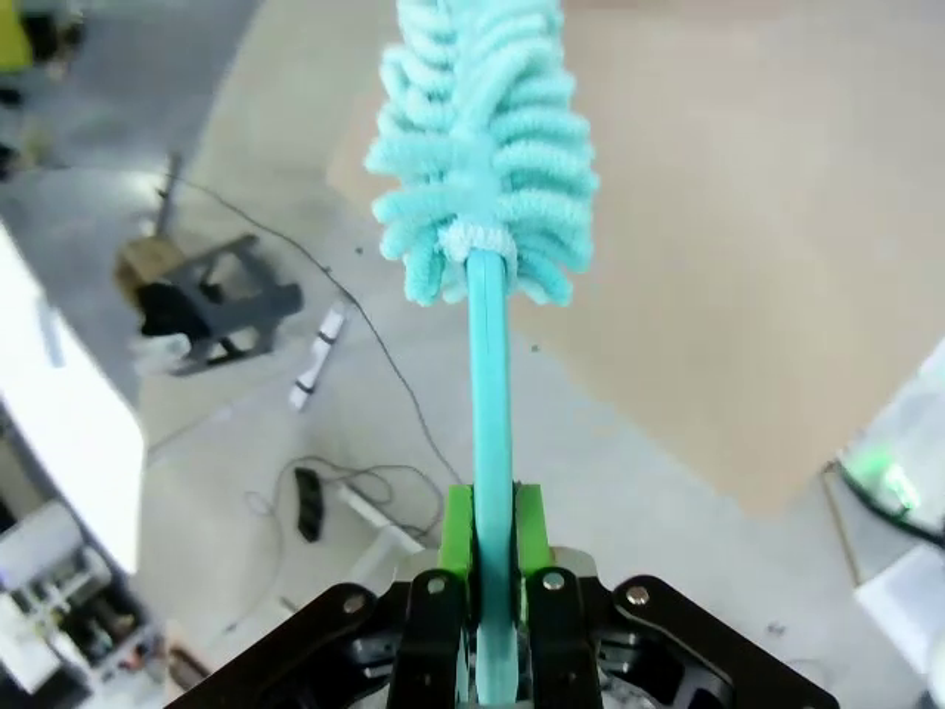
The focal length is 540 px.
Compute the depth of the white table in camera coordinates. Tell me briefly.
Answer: The depth is 38 inches.
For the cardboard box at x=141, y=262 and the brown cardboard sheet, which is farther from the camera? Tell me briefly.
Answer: The cardboard box lies farther out.
